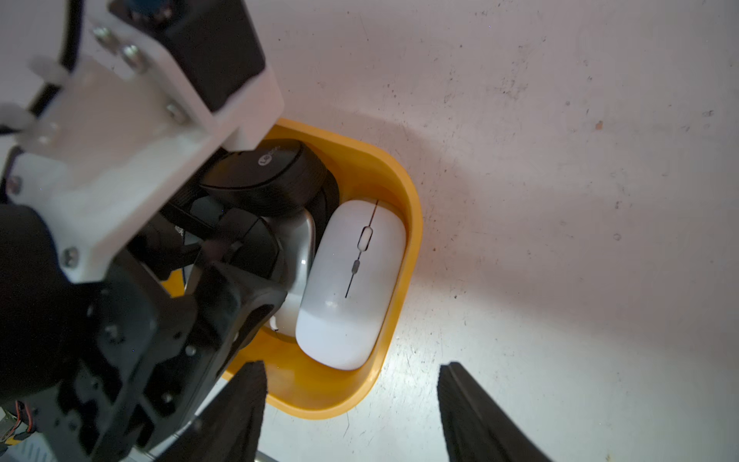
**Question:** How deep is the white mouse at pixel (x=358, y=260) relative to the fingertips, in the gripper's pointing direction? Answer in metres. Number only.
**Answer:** 0.089

